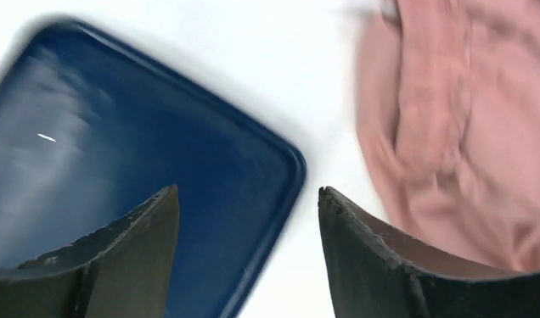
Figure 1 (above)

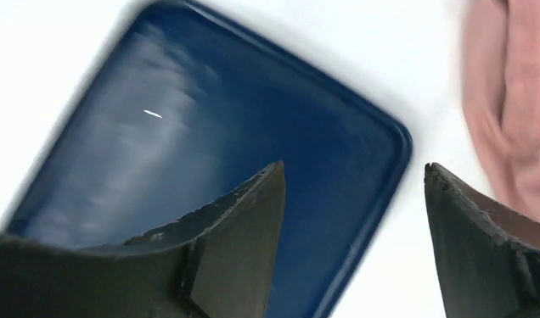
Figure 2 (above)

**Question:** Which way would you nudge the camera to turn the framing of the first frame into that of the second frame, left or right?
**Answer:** left

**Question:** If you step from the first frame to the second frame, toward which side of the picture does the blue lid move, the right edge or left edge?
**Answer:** right edge

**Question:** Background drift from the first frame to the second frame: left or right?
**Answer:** right

